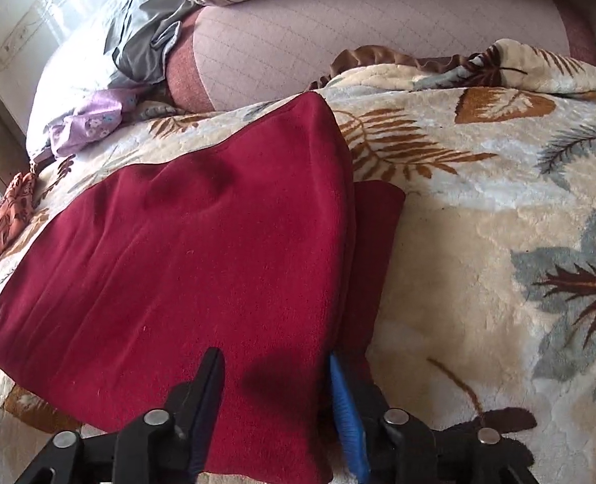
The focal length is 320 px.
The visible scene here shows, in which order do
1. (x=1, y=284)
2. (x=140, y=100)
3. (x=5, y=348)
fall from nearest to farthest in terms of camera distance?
(x=5, y=348) < (x=1, y=284) < (x=140, y=100)

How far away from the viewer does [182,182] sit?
238 millimetres

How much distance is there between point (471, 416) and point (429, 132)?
0.250 metres

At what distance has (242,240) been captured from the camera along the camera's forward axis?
187mm

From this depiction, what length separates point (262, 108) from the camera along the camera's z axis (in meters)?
0.429

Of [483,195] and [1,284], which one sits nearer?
[483,195]

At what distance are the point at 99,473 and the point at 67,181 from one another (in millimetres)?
632

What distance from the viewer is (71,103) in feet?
1.724

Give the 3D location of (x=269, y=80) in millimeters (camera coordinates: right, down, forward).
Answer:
(-40, -259, 456)

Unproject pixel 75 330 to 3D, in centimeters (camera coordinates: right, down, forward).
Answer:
(-16.4, 6.2, 18.4)

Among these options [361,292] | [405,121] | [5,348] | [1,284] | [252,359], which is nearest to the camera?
[252,359]

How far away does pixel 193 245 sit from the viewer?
7.78 inches

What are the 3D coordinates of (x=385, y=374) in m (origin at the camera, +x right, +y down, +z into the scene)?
(0.044, 0.064, 0.141)

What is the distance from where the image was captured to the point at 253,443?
113 mm

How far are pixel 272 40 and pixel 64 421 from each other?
0.529 meters

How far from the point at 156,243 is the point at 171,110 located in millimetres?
398

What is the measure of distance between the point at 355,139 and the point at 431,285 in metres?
0.174

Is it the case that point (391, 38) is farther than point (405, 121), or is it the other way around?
point (391, 38)

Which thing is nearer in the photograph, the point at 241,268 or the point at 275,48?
the point at 241,268

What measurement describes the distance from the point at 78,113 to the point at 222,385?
0.660 m

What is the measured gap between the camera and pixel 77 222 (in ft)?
0.876

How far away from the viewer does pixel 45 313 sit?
20.4 centimetres

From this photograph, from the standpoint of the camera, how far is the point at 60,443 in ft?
0.169
